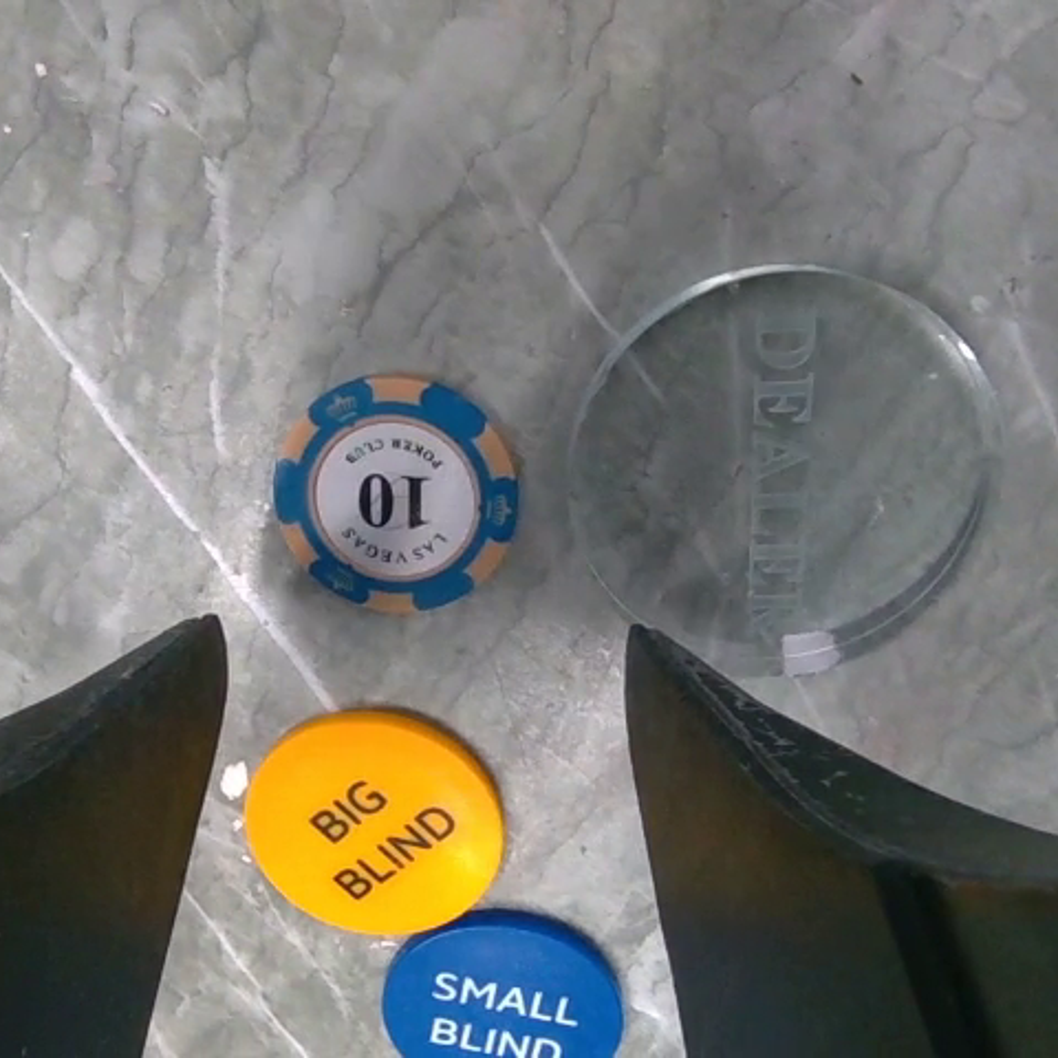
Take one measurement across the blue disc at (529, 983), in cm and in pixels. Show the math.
Physical size ≈ 4.7 cm
Edges: (384, 983), (620, 983)
Size in the image = 620 − 384 = 236 px
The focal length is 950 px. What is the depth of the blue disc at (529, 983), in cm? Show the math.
Distance from the camera = focal length × physical size ÷ size in the image = 950 × 4.7 ÷ 236 = 18.9 cm
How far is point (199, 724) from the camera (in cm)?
13.6
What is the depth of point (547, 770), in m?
0.17
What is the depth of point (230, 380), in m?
0.15
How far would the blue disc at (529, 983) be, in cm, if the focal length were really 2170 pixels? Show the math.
Distance from the camera = focal length × physical size ÷ size in the image = 2170 × 4.7 ÷ 236 = 43.2 cm
